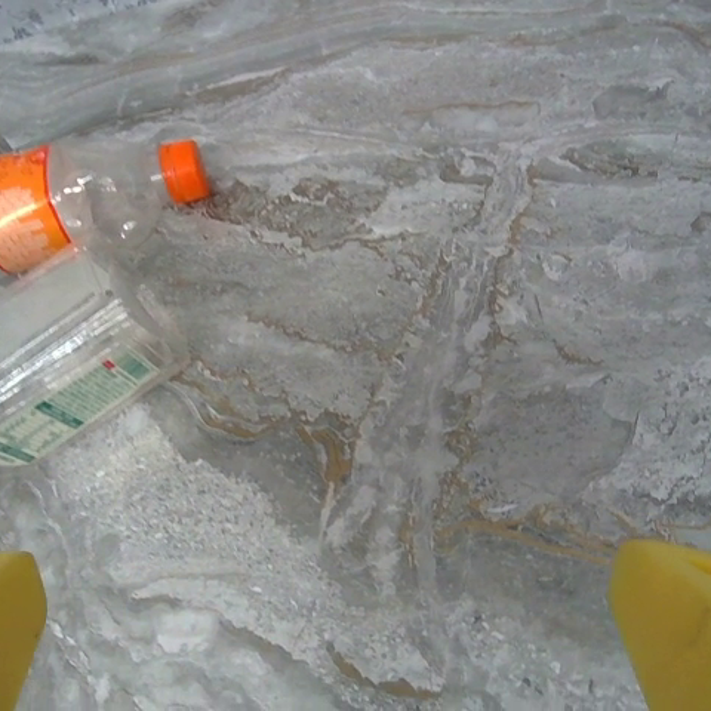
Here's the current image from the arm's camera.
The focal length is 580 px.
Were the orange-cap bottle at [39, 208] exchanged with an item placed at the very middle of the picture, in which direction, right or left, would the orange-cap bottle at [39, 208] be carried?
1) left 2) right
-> 2)
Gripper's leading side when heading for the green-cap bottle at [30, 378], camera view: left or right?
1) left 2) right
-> 1)
